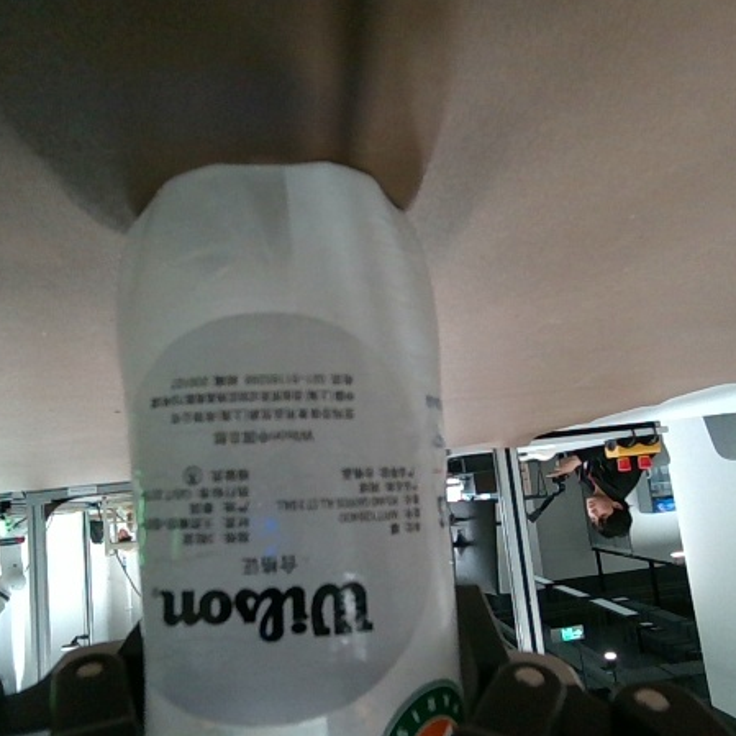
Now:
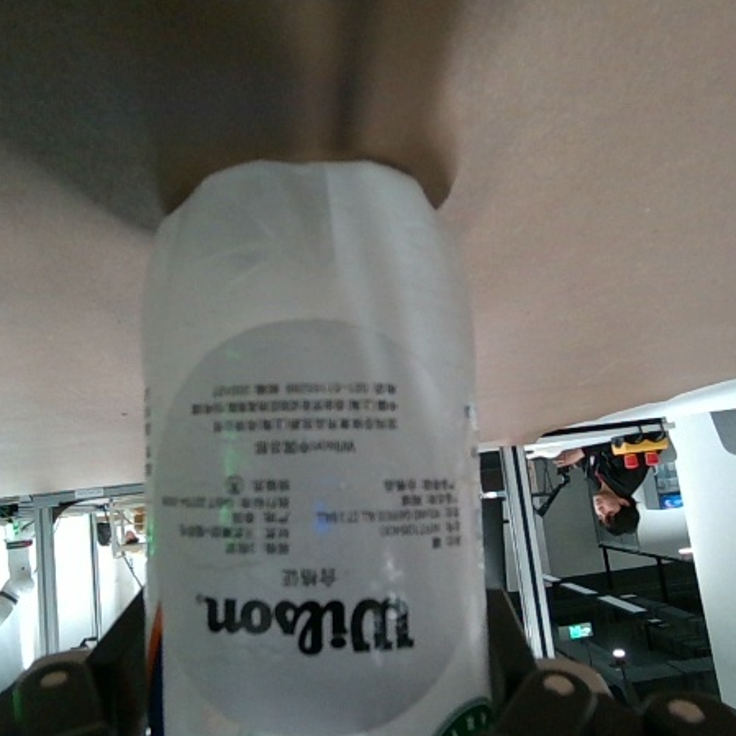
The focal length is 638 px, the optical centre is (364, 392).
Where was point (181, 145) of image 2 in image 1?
[147, 144]
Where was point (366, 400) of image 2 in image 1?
[323, 391]
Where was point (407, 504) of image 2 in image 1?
[365, 491]
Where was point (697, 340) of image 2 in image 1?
[679, 343]
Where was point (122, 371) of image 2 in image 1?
[105, 367]
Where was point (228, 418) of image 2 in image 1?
[186, 410]
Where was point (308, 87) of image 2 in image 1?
[268, 91]
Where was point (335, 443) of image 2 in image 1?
[293, 433]
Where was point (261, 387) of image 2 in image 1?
[219, 379]
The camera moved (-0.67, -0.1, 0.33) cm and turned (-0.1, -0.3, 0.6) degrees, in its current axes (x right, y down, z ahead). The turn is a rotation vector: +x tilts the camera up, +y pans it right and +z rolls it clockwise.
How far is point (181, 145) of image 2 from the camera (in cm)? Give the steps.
In image 1: (147, 144)
Lens distortion: small
With the camera's turn undone = (147, 144) rotated by (0.1, 0.3, -0.6) degrees = (148, 145)
Parallax in x = 148 - 181 = -33 px
Pixels from centre = 148 - 364 = -216 px
Depth = (focal length * move right - pixels from centre * move ahead) / parallax = (638 * (-0.67) - (-216) * 0.33) / (-33) = (-427.46 - (-71.28)) / (-33) = -356.18 / (-33) = 10.8 cm
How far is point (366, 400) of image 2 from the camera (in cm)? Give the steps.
In image 1: (323, 391)
Lens distortion: small
With the camera's turn undone = (323, 391) rotated by (0.1, 0.3, -0.6) degrees = (326, 390)
Parallax in x = 326 - 366 = -40 px
Pixels from centre = 326 - 364 = -38 px
Depth = (focal length * move right - pixels from centre * move ahead) / parallax = (638 * (-0.67) - (-38) * 0.33) / (-40) = (-427.46 - (-12.54)) / (-40) = -414.92 / (-40) = 10.4 cm
